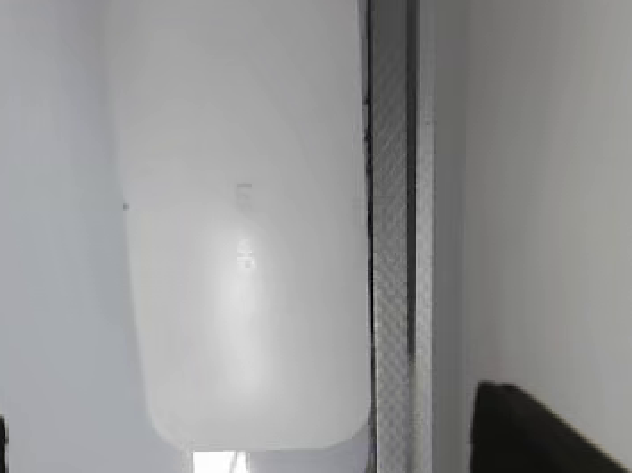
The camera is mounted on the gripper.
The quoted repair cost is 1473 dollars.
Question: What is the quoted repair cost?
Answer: 1473 dollars

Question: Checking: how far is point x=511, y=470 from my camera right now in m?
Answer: roughly 0.11 meters

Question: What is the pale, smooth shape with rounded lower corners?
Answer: a flat white panel

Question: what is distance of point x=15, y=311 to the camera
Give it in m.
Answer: roughly 0.26 meters

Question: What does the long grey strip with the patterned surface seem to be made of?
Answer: probably metal

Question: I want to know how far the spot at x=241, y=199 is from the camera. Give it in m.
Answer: roughly 0.23 meters

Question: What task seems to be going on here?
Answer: can't tell from this photo

